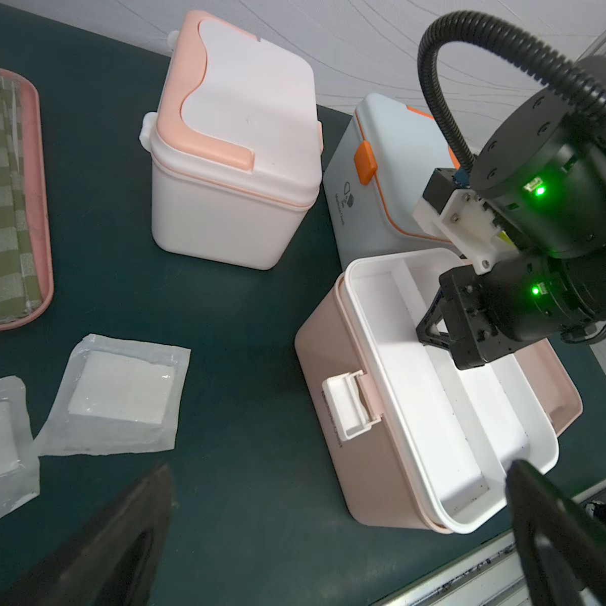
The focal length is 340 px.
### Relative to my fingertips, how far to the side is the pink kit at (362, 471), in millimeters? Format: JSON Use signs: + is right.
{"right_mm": 22}

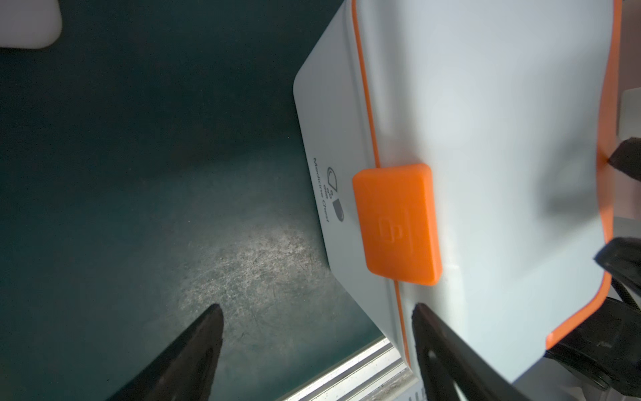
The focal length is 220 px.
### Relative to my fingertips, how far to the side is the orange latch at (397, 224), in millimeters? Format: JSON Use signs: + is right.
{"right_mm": 35}

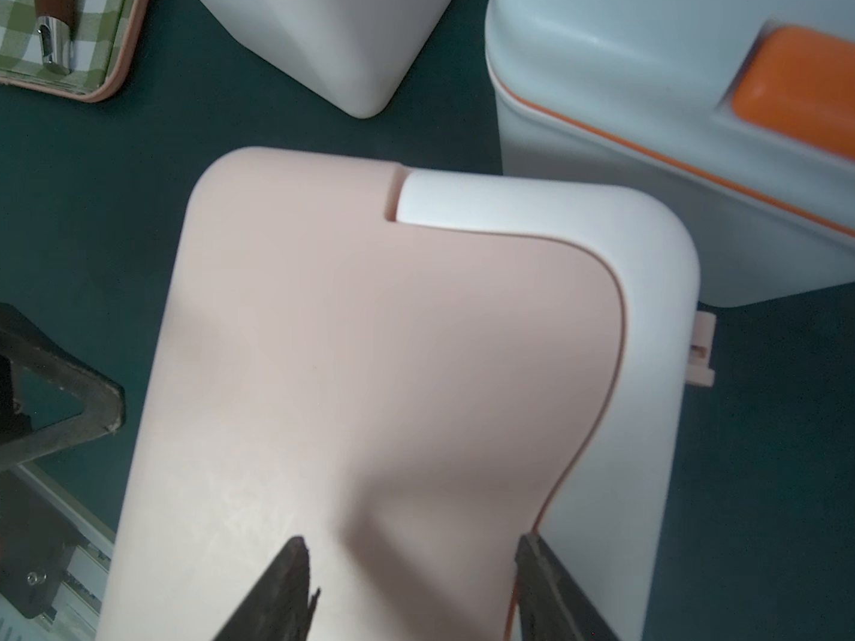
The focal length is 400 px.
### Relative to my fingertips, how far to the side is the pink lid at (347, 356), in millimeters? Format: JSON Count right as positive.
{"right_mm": -17}

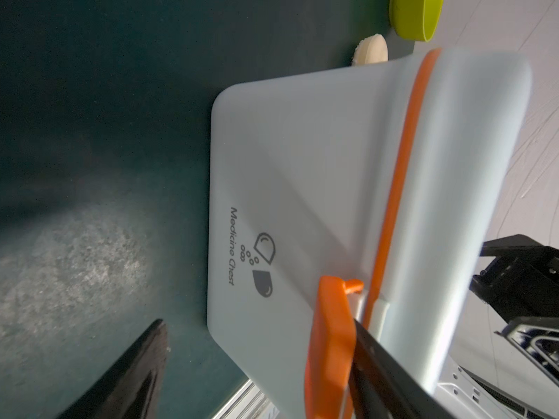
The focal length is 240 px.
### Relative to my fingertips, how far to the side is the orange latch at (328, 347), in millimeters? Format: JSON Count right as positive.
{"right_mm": 25}

